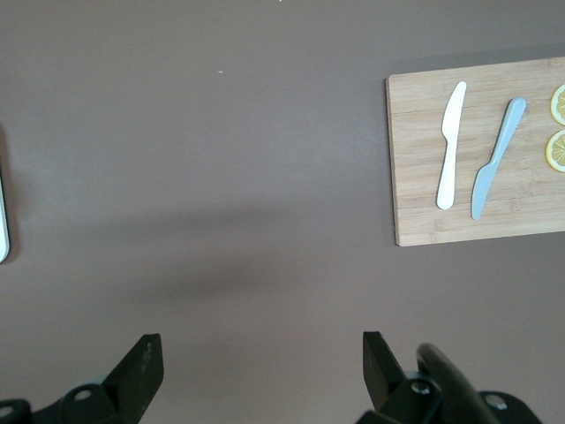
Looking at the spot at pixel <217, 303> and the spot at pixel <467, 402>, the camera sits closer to the spot at pixel <467, 402>.
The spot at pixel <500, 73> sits 45.5 cm from the camera.
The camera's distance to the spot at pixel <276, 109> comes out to 47.9 cm.
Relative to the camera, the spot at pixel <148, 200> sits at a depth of 49.4 cm.
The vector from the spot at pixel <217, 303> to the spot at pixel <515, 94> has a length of 50.9 cm.
